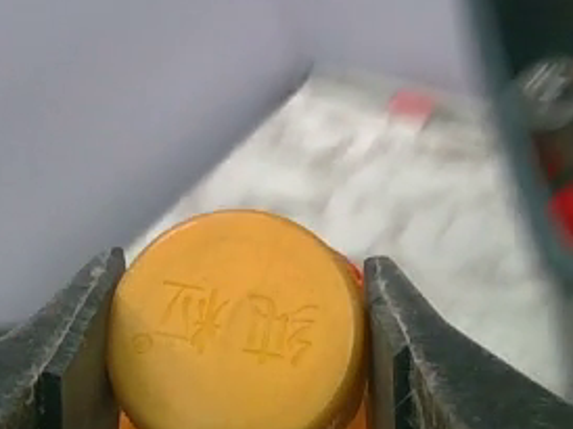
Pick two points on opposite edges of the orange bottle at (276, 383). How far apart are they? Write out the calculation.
Real size ≈ 3.6 cm
Edges: (114, 388), (365, 381)
Size in pixels = √((365 - 114)² + (388 - 381)²) = 251 px
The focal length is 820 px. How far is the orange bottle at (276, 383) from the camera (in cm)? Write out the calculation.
Distance = focal length · real size / size in pixels = 820 · 3.6 / 251 = 11.8 cm
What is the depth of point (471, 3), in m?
0.425
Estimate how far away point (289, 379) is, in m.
0.113
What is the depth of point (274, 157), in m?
0.923
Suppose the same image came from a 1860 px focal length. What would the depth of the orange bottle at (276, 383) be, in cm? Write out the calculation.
Distance = focal length · real size / size in pixels = 1860 · 3.6 / 251 = 26.7 cm
